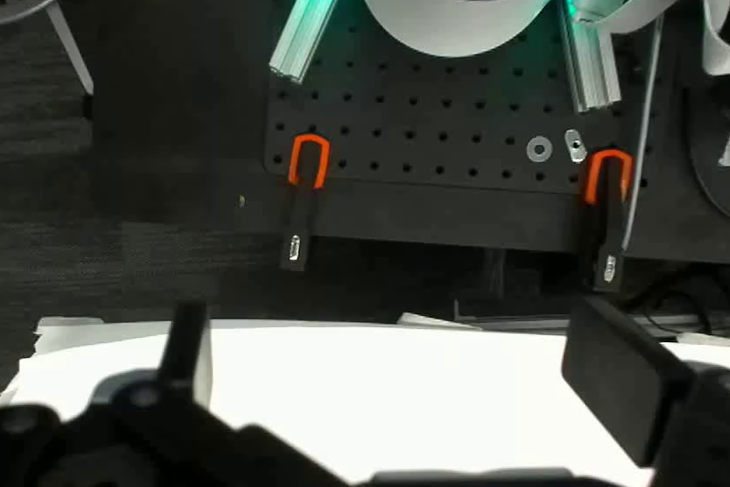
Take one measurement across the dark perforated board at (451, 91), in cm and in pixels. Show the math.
Actual span ≈ 29.5 cm
Opposite edges: (271, 79), (641, 104)
Span in the image = sqrt((641 - 271)^2 + (104 - 79)^2) = 371 px
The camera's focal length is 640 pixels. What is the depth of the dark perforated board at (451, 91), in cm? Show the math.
Distance = focal length * actual span / span in the image = 640 * 29.5 / 371 = 50.9 cm
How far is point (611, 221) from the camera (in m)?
0.503
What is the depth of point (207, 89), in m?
0.546
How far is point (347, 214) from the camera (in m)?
0.544
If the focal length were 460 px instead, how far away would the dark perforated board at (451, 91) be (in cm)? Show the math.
Distance = focal length * actual span / span in the image = 460 * 29.5 / 371 = 36.6 cm
